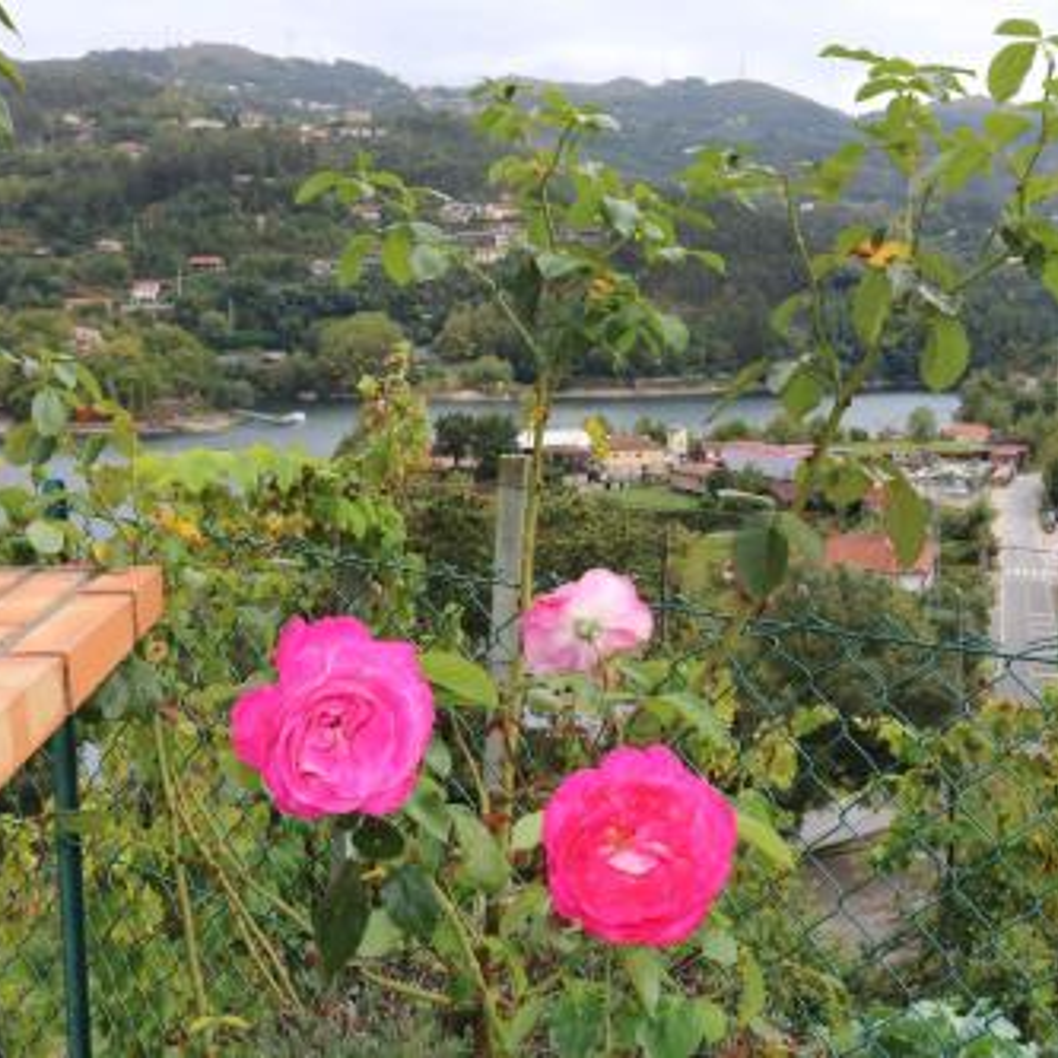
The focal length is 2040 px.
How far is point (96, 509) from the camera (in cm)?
346.5
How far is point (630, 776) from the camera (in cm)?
254.7
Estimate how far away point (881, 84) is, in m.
2.846
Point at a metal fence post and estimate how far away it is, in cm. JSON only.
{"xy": [71, 897], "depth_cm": 337.8}
